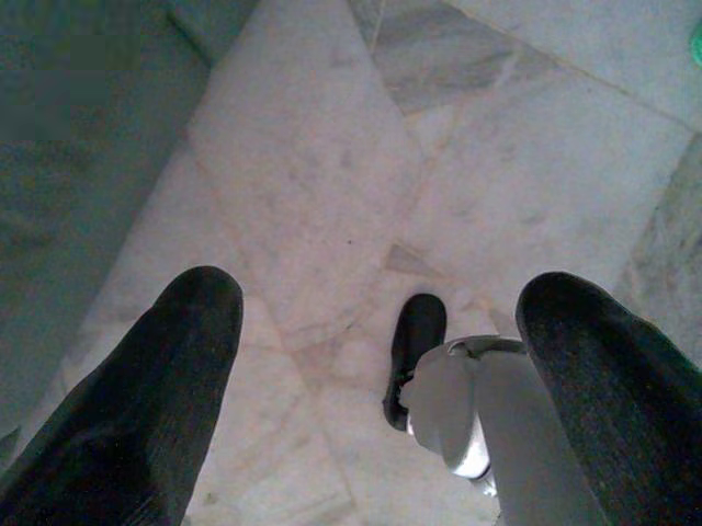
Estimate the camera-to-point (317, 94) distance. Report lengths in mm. around 646mm
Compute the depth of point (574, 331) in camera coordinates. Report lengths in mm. around 82mm
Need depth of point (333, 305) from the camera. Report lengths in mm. around 652mm
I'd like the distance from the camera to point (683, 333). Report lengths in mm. around 631mm
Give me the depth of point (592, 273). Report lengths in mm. around 641mm
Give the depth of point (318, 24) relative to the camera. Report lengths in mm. around 644mm
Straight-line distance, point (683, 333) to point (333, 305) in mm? around 496mm
